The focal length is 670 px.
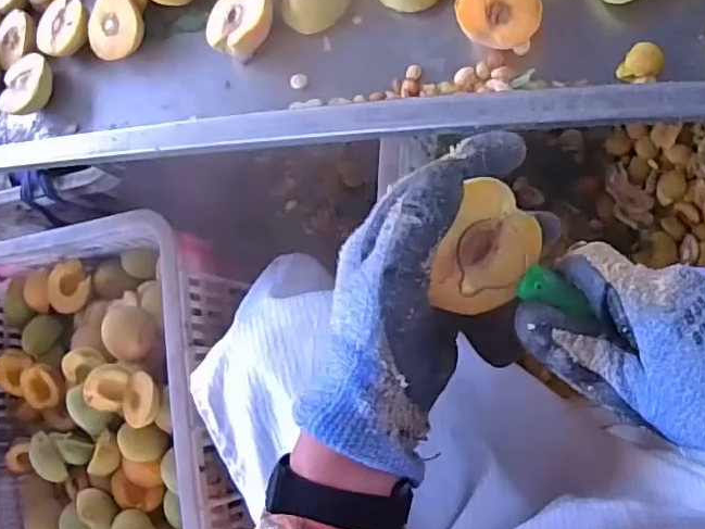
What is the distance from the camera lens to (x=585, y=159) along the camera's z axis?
26.45 inches

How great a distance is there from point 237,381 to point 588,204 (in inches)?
16.12

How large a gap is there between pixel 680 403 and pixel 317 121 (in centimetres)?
30.3

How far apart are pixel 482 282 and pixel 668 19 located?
0.292 m

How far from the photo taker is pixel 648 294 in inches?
9.74

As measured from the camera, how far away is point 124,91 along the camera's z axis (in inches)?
23.30

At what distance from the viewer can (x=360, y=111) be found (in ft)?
1.441

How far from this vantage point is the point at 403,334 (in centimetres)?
27.6

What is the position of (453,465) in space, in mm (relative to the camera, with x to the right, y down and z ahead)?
(70, 144, 456)

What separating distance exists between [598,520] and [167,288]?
0.457 m

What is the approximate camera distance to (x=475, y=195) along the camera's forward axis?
0.950 ft

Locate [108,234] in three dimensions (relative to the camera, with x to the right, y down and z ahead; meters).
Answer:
(-0.262, -0.028, 0.681)

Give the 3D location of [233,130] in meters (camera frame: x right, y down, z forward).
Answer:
(-0.087, -0.096, 0.473)

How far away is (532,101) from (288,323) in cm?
22.1

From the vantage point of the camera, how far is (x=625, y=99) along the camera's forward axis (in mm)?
388

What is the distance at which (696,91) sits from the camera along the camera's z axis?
14.60 inches

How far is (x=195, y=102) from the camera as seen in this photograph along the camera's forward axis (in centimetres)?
55.6
